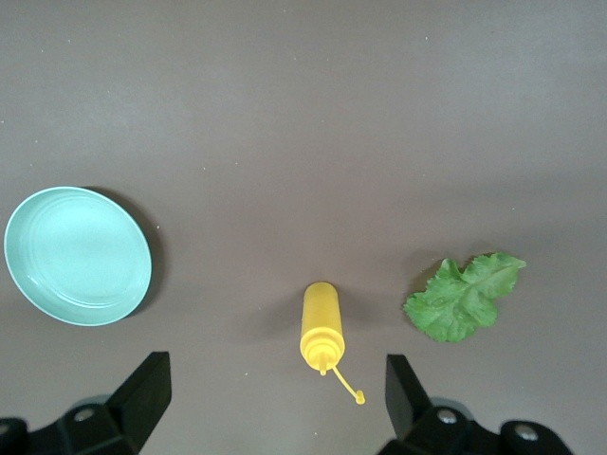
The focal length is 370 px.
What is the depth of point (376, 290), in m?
0.52
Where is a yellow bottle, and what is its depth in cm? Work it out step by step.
Position in the image: (323, 346)
Opposite edges: (302, 353), (343, 342)
Size in pixels = √((343 − 302)² + (353 − 342)²) = 42 px
Physical size ≈ 4.5 cm
Distance from the camera = focal length × physical size ÷ size in pixels = 370 × 4.5 ÷ 42 = 39.6 cm
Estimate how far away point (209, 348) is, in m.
0.55
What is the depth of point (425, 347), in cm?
53.8
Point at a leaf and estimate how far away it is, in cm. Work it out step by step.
Position in the image: (456, 303)
Opposite edges: (428, 334), (505, 253)
Size in pixels = √((505 − 428)² + (334 − 253)²) = 112 px
Physical size ≈ 15.4 cm
Distance from the camera = focal length × physical size ÷ size in pixels = 370 × 15.4 ÷ 112 = 50.9 cm
